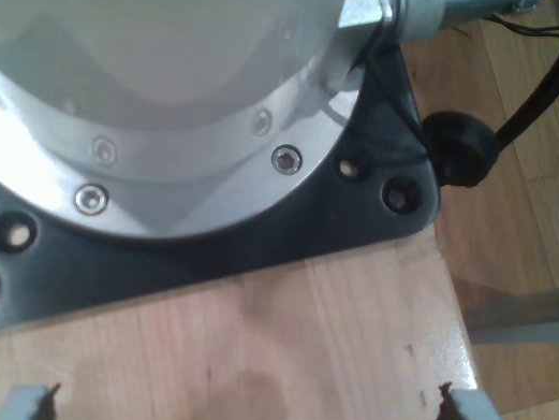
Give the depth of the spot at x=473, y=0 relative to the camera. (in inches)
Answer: I'd say 6.8 inches.
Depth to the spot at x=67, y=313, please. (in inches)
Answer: Approximately 6.9 inches.
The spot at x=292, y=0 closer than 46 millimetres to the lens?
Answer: nope
